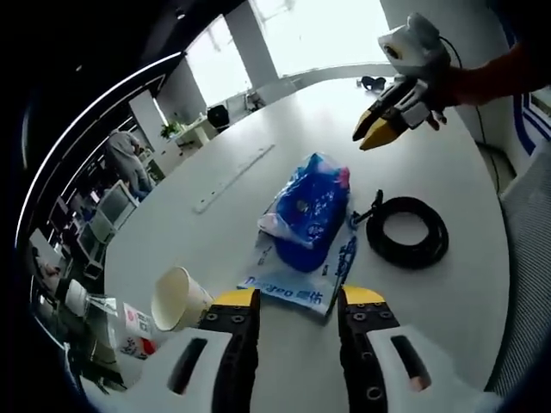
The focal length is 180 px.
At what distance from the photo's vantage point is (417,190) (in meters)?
0.240

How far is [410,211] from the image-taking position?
21.8 centimetres

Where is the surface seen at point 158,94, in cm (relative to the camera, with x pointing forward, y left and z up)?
(368.3, 430.8, 377.6)

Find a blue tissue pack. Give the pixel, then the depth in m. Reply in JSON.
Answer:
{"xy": [306, 208], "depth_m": 0.242}

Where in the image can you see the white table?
[448, 311]

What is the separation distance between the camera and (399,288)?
159 millimetres

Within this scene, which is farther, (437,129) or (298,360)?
(437,129)

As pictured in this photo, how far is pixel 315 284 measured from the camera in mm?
192

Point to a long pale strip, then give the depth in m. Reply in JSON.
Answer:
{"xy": [234, 175], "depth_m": 0.453}

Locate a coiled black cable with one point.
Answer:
(406, 231)

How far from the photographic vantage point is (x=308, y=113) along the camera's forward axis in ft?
2.230

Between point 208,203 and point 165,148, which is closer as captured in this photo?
point 208,203

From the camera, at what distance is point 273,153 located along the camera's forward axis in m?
0.477

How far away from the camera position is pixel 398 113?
6.31 inches

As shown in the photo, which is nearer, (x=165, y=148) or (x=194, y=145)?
(x=165, y=148)

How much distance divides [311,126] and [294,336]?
56.7 centimetres

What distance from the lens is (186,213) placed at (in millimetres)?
406

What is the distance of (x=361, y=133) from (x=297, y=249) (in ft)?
0.572

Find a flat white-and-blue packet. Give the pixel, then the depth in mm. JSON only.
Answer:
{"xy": [297, 287], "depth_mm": 192}

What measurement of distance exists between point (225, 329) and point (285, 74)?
2960 millimetres

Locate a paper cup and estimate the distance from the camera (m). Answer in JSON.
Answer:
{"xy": [179, 298], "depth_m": 0.160}

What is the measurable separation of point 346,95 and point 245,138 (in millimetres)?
588

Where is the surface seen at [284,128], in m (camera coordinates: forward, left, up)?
(0.613, 0.032, 0.303)
